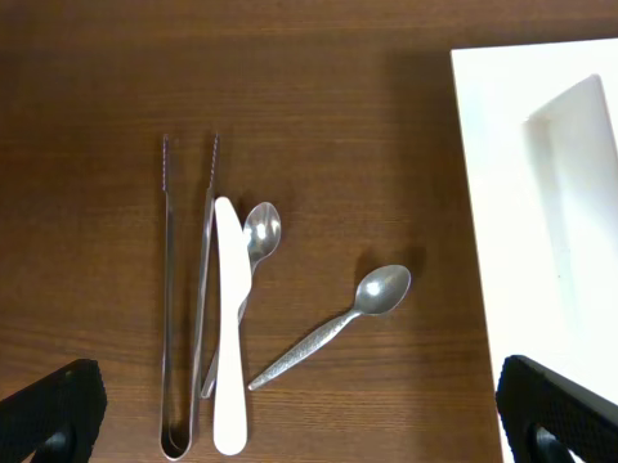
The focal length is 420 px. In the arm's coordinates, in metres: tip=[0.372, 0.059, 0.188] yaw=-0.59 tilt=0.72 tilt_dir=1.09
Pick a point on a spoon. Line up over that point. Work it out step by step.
Spoon: pixel (384, 284)
Going straight down, the gripper lands at: (329, 355)
Gap right in the image: about 0.037 m
Gap up in the image: about 0.047 m
Image right, in the arm's axes = (cos(yaw), sin(yaw)) = (cos(-0.59), sin(-0.59)) = (0.831, -0.556)
Image up, in the arm's axes = (-sin(yaw), cos(yaw)) = (0.556, 0.831)
Move = gap right * image right + gap up * image up = 0.037 * (0.831, -0.556) + 0.047 * (0.556, 0.831) = (0.057, 0.018) m
New position = tip + move = (0.372, 0.059) + (0.057, 0.018) = (0.429, 0.077) m
Length of the move = sqrt(0.057^2 + 0.018^2) = 0.060 m
Lined up already (within 0.02 m)? 0.060 >= 0.02, so no
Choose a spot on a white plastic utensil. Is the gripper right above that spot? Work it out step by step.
White plastic utensil: pixel (234, 264)
Going straight down, the gripper lands at: (329, 355)
Gap right in the image: about -0.066 m
Gap up in the image: about 0.063 m
Image right, in the arm's axes = (cos(yaw), sin(yaw)) = (cos(-0.59), sin(-0.59)) = (0.831, -0.556)
Image up, in the arm's axes = (-sin(yaw), cos(yaw)) = (0.556, 0.831)
Move = gap right * image right + gap up * image up = -0.066 * (0.831, -0.556) + 0.063 * (0.556, 0.831) = (-0.020, 0.089) m
New position = tip + move = (0.372, 0.059) + (-0.020, 0.089) = (0.352, 0.148) m
Length of the move = sqrt((-0.020)^2 + 0.089^2) = 0.091 m
Lined up (within 0.02 m)? 0.091 >= 0.02, so no
